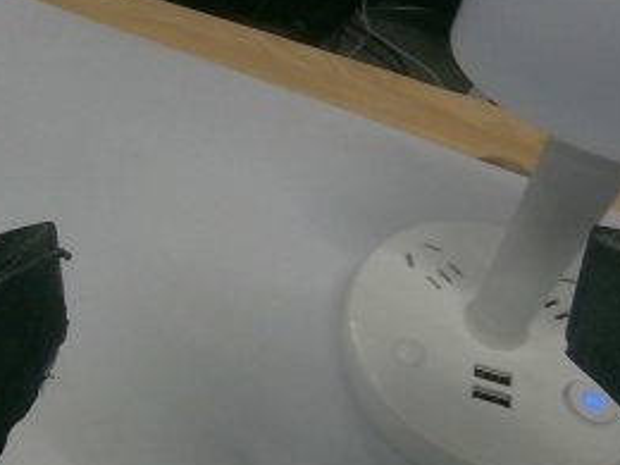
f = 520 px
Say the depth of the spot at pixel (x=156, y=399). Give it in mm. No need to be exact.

210 millimetres

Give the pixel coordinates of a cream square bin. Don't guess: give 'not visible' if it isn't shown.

not visible

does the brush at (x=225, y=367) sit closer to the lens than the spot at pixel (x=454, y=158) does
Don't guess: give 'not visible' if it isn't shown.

not visible

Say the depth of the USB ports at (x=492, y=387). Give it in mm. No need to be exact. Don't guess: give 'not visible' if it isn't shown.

194 millimetres

